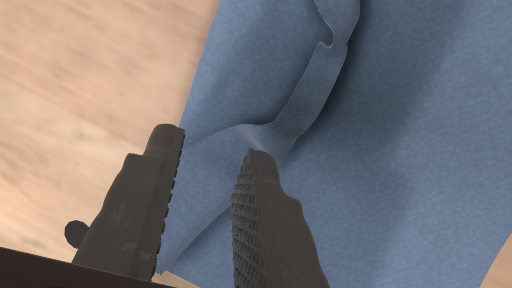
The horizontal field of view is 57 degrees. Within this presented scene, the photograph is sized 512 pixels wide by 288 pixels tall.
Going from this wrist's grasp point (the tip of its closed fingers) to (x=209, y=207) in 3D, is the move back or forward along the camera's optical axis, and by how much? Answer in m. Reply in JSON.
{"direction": "forward", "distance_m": 0.050}

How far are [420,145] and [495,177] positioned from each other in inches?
1.45

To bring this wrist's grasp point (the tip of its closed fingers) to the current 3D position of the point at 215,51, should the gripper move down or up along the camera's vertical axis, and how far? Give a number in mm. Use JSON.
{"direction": "up", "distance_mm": 52}

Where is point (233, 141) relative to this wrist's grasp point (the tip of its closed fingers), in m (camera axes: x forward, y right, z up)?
(0.053, 0.007, 0.010)

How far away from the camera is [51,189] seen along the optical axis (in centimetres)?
27.5

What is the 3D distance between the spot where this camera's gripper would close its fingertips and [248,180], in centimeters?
2.8

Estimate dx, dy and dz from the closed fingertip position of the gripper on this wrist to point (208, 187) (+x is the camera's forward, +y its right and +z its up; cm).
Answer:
(5.0, -0.5, -1.3)

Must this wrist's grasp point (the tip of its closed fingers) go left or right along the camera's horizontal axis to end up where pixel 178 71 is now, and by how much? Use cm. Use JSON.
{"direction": "left", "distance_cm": 2.1}

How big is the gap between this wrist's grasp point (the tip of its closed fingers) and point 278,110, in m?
0.06

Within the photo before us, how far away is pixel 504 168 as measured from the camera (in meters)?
0.22

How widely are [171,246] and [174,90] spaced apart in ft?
0.26

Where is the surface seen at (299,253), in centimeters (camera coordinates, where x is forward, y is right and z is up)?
(11.8, 1.1, -2.8)

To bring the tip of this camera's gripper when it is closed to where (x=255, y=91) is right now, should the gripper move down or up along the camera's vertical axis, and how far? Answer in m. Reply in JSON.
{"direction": "up", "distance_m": 0.034}

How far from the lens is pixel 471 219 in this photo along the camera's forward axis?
22.5cm

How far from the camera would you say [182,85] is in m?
0.24

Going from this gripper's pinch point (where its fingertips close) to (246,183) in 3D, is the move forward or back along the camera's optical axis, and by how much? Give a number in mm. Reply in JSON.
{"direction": "back", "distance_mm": 22}

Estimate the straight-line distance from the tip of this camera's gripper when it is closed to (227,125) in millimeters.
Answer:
57

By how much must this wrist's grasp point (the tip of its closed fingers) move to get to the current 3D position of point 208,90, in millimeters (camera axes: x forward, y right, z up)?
(46, -5, 35)

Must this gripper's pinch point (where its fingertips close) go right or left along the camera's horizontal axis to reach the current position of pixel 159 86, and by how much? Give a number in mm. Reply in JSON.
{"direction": "left", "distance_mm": 32}

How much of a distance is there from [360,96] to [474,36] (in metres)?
0.06
